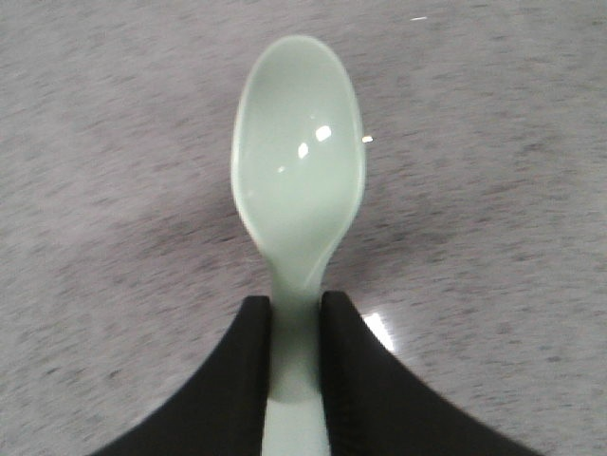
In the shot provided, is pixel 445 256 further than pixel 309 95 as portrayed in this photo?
Yes

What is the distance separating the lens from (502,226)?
263mm

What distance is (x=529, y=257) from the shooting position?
26.1 centimetres

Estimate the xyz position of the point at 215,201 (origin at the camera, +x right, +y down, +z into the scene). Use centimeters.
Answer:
(-4.4, -0.3, 26.6)

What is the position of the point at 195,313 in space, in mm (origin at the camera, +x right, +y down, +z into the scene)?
(-53, 58, 259)

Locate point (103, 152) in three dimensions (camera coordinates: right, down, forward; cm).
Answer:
(-10.8, -3.2, 26.9)

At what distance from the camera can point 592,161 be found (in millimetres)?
267

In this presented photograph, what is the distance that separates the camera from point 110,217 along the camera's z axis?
0.868 ft

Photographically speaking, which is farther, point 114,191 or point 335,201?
point 114,191

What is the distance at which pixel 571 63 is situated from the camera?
0.273 m

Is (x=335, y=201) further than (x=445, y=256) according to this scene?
No

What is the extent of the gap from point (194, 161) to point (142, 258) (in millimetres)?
61

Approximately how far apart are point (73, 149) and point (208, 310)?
11.9 centimetres

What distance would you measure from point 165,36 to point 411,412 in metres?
0.263

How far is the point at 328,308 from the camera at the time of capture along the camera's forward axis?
107mm

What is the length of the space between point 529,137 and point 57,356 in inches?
11.34

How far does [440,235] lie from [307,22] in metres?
0.146

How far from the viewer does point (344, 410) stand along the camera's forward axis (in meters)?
0.084

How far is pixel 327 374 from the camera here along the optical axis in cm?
10.3

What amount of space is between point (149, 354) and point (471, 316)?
0.579 ft

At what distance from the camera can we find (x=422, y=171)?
26.7 cm
